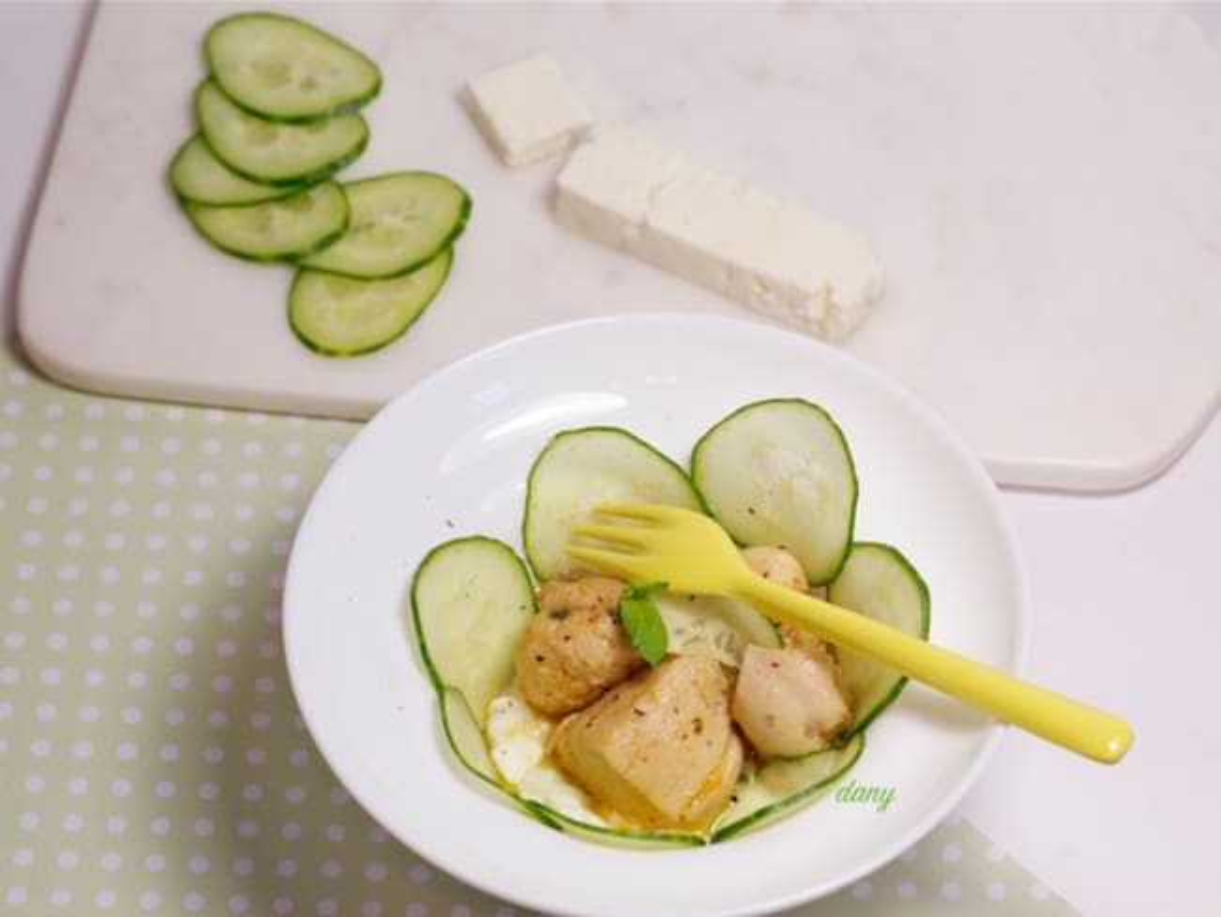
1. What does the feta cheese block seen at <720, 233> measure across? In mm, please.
31 mm
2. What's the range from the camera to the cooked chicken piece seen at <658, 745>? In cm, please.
63.7 cm
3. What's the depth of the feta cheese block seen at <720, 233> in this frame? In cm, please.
80.1 cm
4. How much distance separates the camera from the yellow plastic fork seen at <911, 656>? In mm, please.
629 mm
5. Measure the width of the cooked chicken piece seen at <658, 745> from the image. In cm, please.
4.0 cm
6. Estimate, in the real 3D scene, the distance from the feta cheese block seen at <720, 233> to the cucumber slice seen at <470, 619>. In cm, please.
18.2 cm
